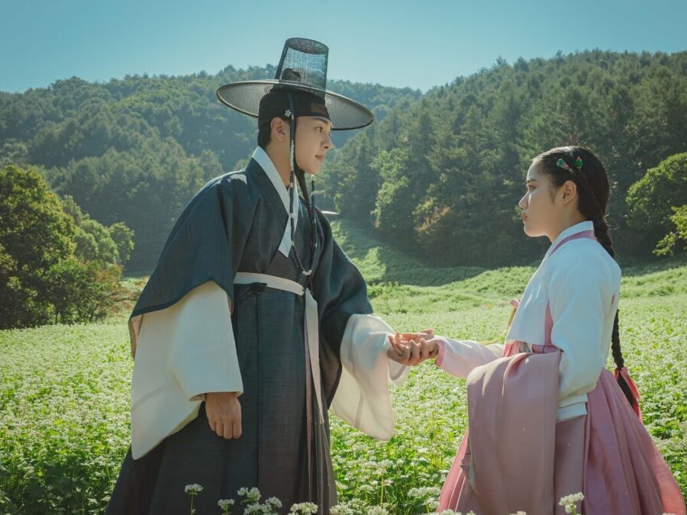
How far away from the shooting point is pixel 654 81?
2394cm

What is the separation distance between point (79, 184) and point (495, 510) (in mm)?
31382

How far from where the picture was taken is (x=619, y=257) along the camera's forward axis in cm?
2011

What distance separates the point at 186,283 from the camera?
1970mm

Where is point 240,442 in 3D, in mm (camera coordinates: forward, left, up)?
(2031, 335, -601)

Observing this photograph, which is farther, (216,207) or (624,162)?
(624,162)

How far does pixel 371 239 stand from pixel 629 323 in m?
32.2

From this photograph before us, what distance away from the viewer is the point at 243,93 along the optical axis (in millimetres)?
2435

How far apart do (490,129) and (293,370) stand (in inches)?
1397

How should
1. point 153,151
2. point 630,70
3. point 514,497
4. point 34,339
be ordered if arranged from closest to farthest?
1. point 514,497
2. point 34,339
3. point 630,70
4. point 153,151

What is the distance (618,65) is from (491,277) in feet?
50.0

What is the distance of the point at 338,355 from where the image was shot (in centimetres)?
249

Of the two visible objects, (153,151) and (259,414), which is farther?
(153,151)

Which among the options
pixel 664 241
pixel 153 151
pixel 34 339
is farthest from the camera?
pixel 153 151

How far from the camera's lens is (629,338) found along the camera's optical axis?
6620 mm

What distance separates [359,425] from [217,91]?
4.82ft

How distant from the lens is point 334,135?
2366 inches

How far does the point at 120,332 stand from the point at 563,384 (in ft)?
35.1

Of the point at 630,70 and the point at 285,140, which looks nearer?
the point at 285,140

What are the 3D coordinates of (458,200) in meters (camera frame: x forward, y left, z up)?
(32.96, -6.11, 3.04)

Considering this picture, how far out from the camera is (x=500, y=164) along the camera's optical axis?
32.5 m

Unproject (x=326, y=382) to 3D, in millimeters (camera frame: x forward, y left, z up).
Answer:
(2492, 68, -500)

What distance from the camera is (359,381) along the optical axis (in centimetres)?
247
